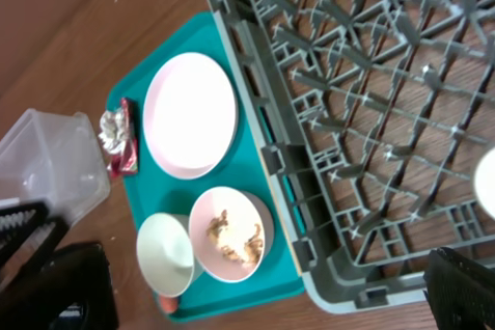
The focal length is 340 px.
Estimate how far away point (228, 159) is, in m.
0.482
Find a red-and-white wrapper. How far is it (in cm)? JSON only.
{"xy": [117, 137], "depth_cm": 57.1}
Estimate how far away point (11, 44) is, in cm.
74.7
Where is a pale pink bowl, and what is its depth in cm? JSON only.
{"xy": [221, 198], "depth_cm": 46.0}
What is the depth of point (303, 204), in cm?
34.8
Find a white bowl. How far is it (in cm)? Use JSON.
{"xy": [170, 268], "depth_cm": 52.4}
